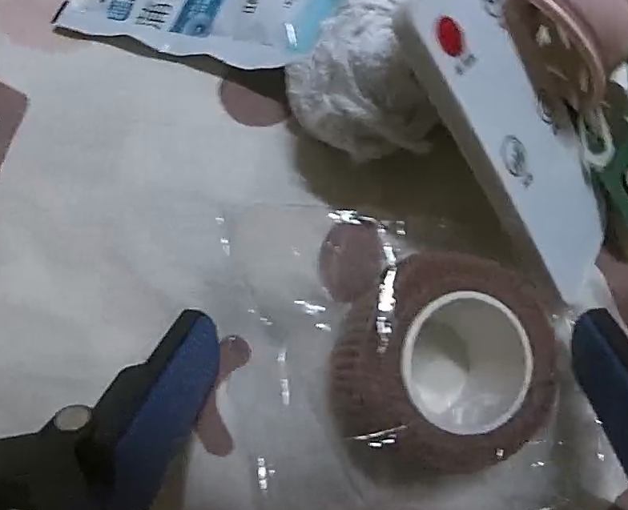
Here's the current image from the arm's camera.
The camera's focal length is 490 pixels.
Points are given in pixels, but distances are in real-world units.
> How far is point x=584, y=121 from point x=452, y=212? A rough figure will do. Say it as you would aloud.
four centimetres
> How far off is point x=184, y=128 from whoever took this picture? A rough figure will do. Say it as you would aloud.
twelve centimetres
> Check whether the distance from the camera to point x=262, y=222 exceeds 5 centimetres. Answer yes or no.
yes
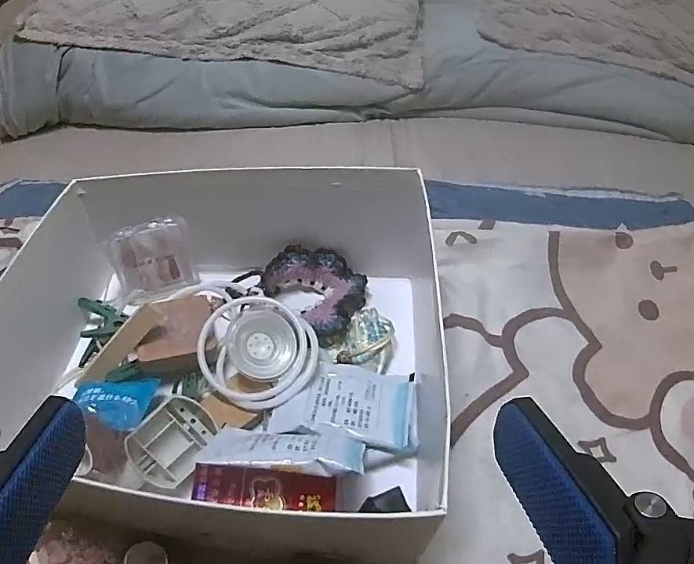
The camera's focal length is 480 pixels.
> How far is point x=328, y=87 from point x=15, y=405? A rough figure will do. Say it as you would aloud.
fifty-six centimetres
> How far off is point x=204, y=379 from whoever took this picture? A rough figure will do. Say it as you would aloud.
thirty-five centimetres
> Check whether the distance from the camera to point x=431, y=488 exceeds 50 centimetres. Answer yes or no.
no
